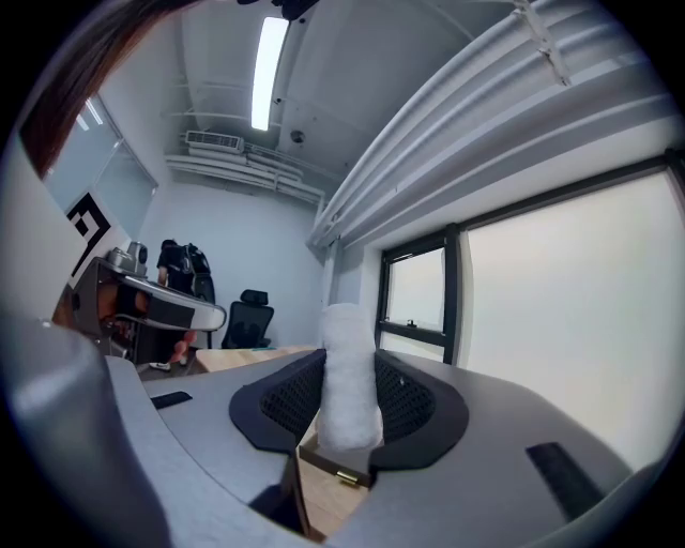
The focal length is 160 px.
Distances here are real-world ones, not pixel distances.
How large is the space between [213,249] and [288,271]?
123.0 cm

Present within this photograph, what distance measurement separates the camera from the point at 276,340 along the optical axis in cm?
225.4

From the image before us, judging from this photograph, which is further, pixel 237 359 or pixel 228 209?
pixel 228 209

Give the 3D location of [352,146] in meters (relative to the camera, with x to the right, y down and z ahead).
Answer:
(0.054, -1.848, 2.017)

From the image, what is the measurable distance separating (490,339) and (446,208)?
0.905 m

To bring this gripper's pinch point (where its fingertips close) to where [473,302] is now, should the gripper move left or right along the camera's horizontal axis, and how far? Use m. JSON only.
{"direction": "right", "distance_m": 0.873}

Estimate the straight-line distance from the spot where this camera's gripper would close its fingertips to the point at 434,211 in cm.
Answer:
118.4

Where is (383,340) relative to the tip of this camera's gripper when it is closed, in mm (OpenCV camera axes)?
(400, 728, 1618)

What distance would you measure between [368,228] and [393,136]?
1.174 metres

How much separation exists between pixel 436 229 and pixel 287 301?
2223 millimetres

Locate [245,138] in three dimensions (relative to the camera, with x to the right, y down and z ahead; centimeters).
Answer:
(-171.4, -221.5, 194.7)

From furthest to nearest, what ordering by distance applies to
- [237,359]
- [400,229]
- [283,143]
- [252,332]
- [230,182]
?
[230,182] > [283,143] > [252,332] > [400,229] > [237,359]

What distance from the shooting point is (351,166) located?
240.9 cm

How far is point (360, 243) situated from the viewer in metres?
2.014

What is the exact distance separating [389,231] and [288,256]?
171.2cm

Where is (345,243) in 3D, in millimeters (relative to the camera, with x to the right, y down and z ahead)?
(-57, -436, 2441)

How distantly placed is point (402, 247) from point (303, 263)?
1.631 m

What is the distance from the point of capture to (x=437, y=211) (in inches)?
39.42

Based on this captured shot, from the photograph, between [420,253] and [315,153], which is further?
[315,153]

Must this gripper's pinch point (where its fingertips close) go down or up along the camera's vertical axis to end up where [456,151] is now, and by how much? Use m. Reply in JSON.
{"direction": "up", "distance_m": 0.773}

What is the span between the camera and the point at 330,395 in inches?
3.38

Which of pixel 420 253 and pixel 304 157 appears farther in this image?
pixel 304 157

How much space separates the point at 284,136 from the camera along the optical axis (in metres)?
1.897

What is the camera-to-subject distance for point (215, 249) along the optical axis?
2040 mm

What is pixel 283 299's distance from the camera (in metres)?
2.393

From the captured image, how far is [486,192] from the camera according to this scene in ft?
2.288

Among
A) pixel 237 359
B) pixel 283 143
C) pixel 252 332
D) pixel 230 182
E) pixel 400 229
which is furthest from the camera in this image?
pixel 230 182
